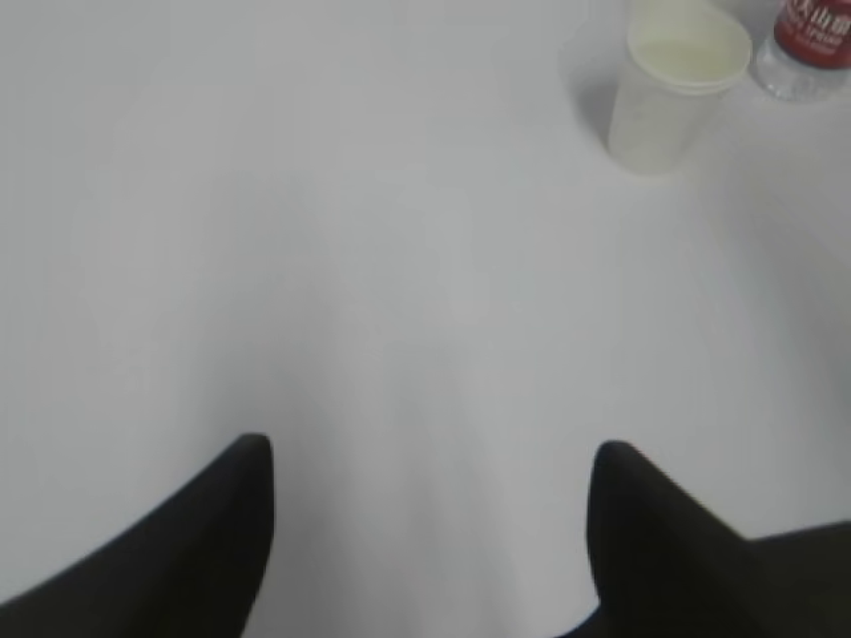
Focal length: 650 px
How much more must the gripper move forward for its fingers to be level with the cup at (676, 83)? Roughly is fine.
Estimated 12 inches.
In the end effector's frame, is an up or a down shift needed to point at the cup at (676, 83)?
Go up.
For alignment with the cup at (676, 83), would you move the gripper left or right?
Right, I think.
